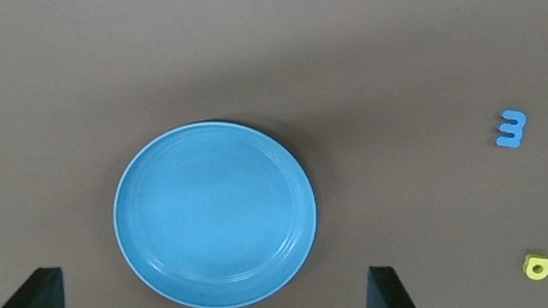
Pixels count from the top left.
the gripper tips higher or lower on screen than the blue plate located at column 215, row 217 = lower
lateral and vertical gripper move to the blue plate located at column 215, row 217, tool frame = left: 2.5 centimetres; down: 10.3 centimetres
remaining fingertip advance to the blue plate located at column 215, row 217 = 34.9 centimetres
